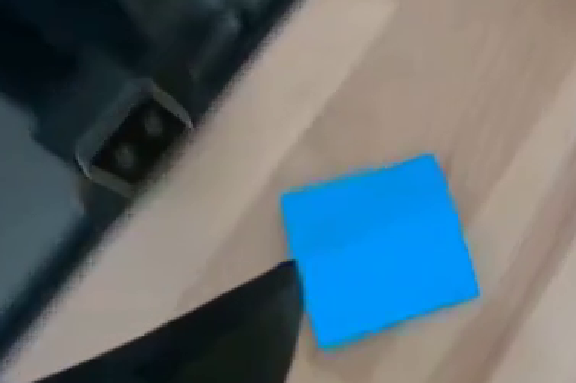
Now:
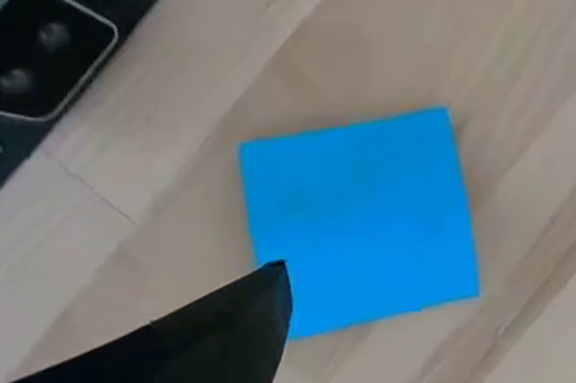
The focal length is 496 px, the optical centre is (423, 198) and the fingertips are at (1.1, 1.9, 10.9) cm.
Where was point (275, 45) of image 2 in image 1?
[305, 124]
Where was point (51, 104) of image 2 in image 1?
[143, 178]
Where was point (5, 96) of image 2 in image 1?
[120, 170]
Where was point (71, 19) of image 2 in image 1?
[163, 116]
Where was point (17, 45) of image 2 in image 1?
[131, 132]
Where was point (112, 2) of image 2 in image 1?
[187, 105]
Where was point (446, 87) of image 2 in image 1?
[432, 140]
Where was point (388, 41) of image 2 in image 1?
[386, 113]
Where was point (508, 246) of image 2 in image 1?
[496, 254]
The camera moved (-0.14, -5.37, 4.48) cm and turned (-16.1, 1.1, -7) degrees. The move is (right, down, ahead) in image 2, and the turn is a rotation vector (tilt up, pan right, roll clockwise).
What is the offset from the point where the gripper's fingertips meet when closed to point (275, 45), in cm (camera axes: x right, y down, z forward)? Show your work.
In image 1: (305, 124)
Lens distortion: small
Without the rotation = (305, 124) rotated by (16.1, -1.1, 7) degrees = (303, -46)
Disparity in y = -46 − 45 = -91 px
Pixels from centre = -46 − 198 = -244 px
Depth = (focal length × move down − pixels from centre × move ahead) ÷ disparity = (496 × (-5.37) − (-244) × 4.48) ÷ (-91) = (-2663.52 − (-1093.12)) ÷ (-91) = -1570.4 ÷ (-91) = 17.3 cm
Right of the camera = (x − centre x) × depth ÷ focal length = (275 − 423) × 17.3 ÷ 496 = -5.2 cm
Down from the camera = (y − centre y) × depth ÷ focal length = (45 − 198) × 17.3 ÷ 496 = -5.3 cm
From the fingertips = (right, down, depth) − fingertips = (-5.2, -5.3, 17.3) − (1.1, 1.9, 10.9) = (-6.3, -7.2, 6.4) cm
Would closing now pinch that exact spot? no
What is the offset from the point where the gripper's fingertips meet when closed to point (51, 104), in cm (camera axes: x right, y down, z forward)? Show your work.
In image 1: (143, 178)
Lens distortion: small
Without the rotation = (143, 178) rotated by (16.1, -1.1, 7) degrees = (126, -6)
Disparity in y = -6 − 104 = -110 px
Pixels from centre = -6 − 198 = -204 px
Depth = (focal length × move down − pixels from centre × move ahead) ÷ disparity = (496 × (-5.37) − (-204) × 4.48) ÷ (-110) = (-2663.52 − (-913.92)) ÷ (-110) = -1749.6 ÷ (-110) = 15.9 cm
Right of the camera ≈ -12.1 cm
Down from the camera ≈ -3.1 cm
From the fingertips = (right, down, depth) − fingertips = (-12.1, -3.1, 15.9) − (1.1, 1.9, 10.9) = (-13.2, -5.0, 5.0) cm
Would closing now pinch that exact spot? no
